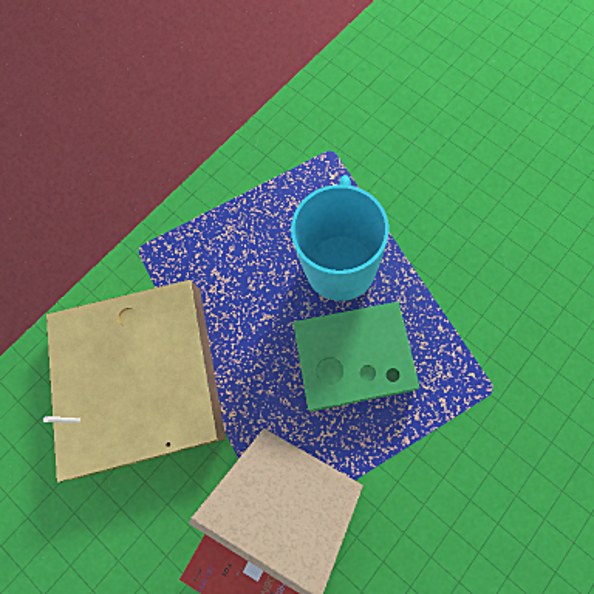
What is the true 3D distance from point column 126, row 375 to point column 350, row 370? 9 inches
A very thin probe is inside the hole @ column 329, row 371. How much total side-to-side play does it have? 1 inch
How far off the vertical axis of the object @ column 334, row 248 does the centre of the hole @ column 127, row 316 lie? 9 inches
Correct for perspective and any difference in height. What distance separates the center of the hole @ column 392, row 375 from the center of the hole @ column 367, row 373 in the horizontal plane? 1 inch
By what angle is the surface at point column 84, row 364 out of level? 0°
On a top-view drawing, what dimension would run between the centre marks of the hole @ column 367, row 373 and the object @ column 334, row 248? 5 inches
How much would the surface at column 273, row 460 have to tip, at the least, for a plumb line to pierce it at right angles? 52°
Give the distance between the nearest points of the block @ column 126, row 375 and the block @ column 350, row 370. 4 inches
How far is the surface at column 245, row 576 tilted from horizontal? 0°
